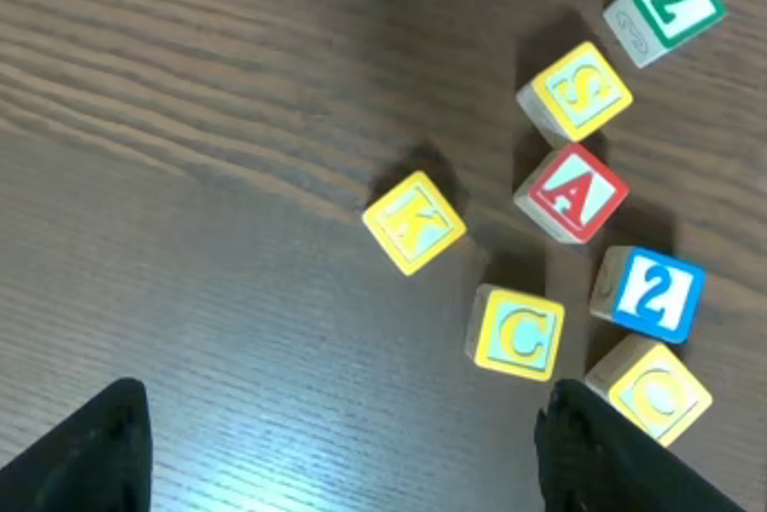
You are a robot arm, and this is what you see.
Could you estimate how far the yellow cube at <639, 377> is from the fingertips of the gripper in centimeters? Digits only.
21.5
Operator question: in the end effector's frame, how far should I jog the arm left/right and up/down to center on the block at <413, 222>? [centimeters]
3.0 to the right, 7.0 down
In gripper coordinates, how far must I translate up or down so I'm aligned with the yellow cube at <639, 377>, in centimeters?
11.9 down
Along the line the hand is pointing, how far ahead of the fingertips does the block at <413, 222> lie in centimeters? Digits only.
17.0
